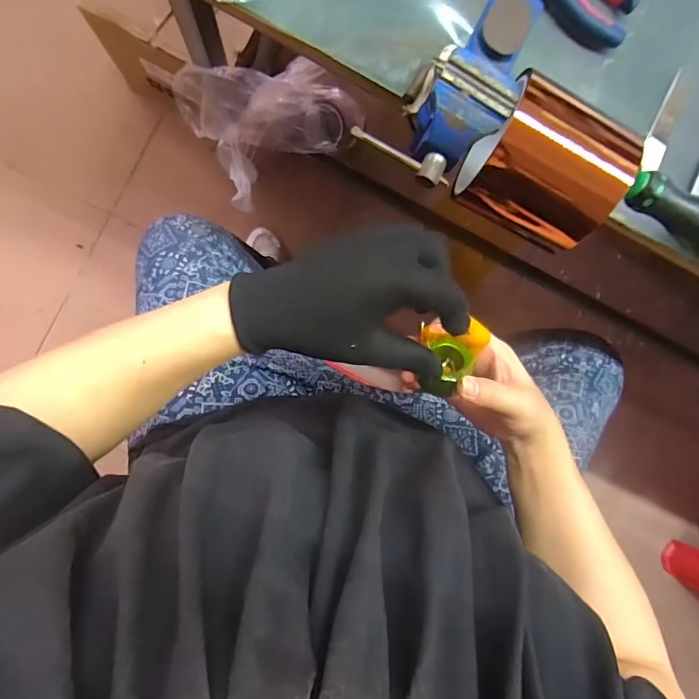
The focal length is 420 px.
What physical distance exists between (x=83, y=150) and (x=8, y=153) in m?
0.165

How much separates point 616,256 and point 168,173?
1.184 meters

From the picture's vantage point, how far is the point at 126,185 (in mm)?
998

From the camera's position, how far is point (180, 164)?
102.3 cm

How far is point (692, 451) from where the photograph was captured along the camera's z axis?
117.4cm

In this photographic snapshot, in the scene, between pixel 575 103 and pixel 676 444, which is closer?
pixel 575 103

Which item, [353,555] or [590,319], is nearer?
[353,555]

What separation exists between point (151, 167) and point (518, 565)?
3.651 ft

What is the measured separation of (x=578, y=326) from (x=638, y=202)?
3.157 feet

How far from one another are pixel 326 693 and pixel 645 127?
1.503ft

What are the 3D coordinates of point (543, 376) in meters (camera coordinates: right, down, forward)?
(0.249, 0.034, 0.536)

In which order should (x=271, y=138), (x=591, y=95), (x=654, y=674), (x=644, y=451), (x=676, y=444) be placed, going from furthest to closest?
1. (x=644, y=451)
2. (x=676, y=444)
3. (x=271, y=138)
4. (x=591, y=95)
5. (x=654, y=674)

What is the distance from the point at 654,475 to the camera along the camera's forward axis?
1.340 metres

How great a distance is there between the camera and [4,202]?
3.143 feet

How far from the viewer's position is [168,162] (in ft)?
3.325

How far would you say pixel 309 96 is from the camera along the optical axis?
78.7cm

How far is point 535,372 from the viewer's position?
0.541 metres

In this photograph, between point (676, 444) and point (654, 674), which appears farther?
point (676, 444)

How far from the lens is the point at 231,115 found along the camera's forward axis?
74.7 cm

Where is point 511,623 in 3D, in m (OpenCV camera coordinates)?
(0.077, 0.130, 0.198)

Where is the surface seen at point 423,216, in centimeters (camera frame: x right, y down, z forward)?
(18.9, -34.0, 106.6)

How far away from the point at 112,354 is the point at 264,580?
17.6 centimetres

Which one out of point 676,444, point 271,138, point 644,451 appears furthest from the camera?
point 644,451
